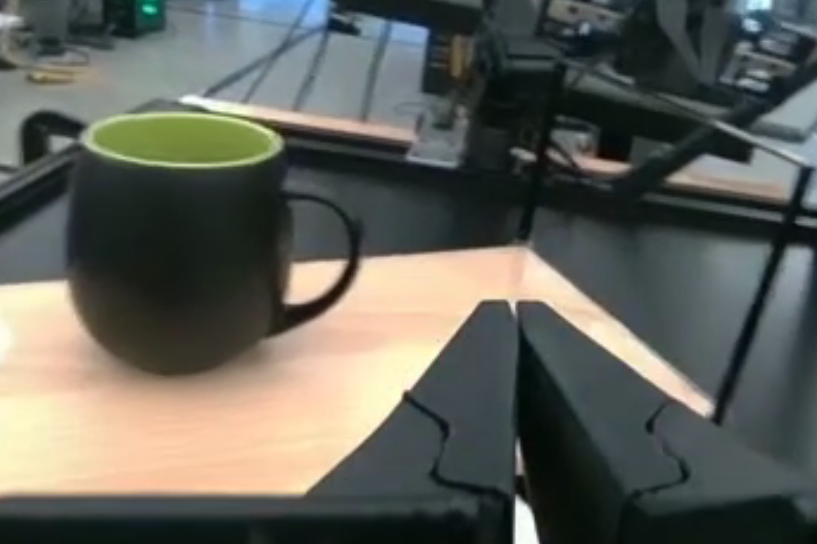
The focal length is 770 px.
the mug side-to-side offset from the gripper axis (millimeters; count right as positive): -121
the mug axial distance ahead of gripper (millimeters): 199
